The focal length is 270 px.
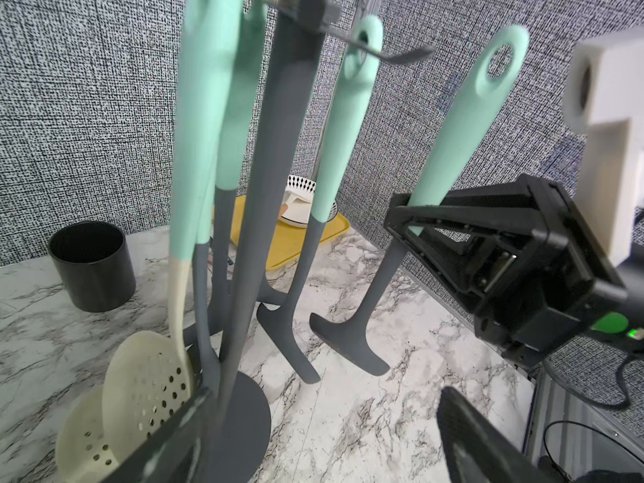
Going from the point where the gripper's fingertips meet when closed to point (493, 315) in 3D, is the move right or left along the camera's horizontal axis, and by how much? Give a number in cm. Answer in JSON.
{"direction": "right", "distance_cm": 9.3}

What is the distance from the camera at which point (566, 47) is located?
42.7 centimetres

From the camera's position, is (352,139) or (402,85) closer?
(352,139)

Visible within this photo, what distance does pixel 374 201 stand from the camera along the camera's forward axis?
2.421ft

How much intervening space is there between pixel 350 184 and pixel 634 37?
0.684 metres

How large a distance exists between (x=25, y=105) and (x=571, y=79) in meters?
0.548

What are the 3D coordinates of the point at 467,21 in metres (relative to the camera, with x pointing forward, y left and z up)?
(0.499, -0.267, 0.376)

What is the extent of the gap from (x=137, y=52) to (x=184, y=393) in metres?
0.440

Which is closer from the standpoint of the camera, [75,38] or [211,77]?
[211,77]

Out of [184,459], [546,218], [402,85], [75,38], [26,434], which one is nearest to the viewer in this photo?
[184,459]

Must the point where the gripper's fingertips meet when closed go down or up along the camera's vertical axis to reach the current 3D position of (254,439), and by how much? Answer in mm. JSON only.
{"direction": "down", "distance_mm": 176}

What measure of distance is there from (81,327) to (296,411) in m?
0.312

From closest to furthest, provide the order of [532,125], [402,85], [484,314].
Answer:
[484,314] < [532,125] < [402,85]

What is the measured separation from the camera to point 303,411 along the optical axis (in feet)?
1.218

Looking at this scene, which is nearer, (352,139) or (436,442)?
(352,139)

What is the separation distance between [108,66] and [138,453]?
491 mm

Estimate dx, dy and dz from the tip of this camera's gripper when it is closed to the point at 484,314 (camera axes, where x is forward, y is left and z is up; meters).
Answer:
(0.057, -0.092, 0.014)

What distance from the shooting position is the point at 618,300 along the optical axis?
10.6 cm

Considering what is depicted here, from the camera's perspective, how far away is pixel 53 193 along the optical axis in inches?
16.32

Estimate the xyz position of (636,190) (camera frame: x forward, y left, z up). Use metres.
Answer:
(0.106, -0.124, 0.019)

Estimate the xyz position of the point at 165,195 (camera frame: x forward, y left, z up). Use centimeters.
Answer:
(53.5, 30.8, 8.6)

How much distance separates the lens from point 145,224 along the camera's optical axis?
0.533m

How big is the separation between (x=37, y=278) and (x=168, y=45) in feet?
1.232

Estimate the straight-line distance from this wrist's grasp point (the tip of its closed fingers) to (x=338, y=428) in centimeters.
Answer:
33.4

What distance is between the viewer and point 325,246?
24.73 inches

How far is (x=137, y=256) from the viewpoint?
463 millimetres

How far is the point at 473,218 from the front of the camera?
0.451ft
